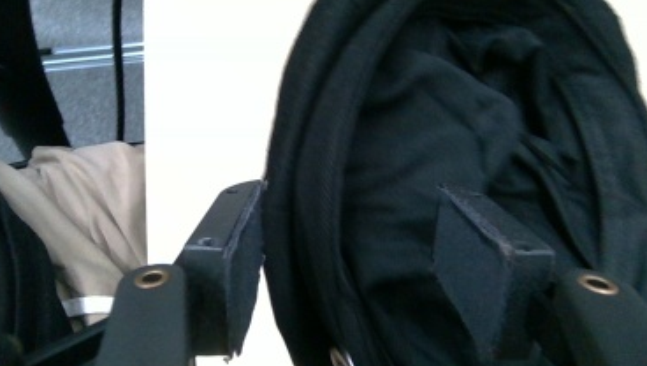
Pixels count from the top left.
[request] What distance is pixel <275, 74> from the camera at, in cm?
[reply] ~26.5 centimeters
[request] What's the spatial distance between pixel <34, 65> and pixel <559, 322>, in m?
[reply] ~0.478 meters
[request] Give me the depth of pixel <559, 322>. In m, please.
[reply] ~0.064 meters
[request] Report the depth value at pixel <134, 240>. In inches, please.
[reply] ~12.1 inches
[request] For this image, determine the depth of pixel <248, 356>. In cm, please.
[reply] ~17.9 centimeters
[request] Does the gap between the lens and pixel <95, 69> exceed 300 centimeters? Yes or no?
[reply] No
